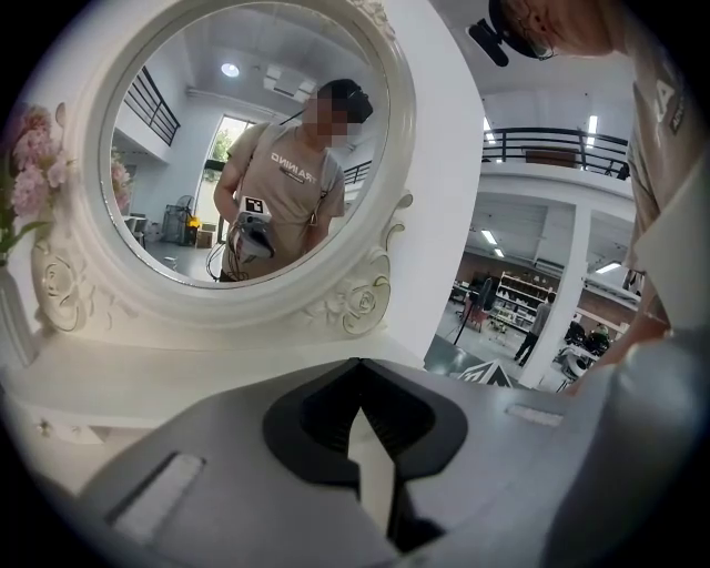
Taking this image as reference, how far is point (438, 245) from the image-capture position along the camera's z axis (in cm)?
49.6

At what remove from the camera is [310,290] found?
9.62 inches

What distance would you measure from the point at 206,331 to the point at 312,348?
176 millimetres

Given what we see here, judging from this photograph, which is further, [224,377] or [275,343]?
[275,343]

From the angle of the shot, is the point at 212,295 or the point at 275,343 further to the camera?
the point at 275,343

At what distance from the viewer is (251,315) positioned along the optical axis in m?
0.204

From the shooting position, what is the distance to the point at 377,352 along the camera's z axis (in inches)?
13.16

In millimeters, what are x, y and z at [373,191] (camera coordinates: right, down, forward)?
(28, -155, 269)

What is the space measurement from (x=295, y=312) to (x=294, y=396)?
0.211 meters

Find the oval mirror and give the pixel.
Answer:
(244, 144)

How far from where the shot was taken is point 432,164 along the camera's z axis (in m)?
0.343

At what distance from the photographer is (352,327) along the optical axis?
32.9cm

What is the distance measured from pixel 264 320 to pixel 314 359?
11.2 cm

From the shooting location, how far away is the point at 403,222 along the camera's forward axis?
316 mm

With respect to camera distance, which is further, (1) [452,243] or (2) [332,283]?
(1) [452,243]

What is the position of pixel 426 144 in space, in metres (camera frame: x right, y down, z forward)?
(0.160, -0.314, 0.307)

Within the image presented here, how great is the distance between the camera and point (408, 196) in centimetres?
29.6

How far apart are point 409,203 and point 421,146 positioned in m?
0.144
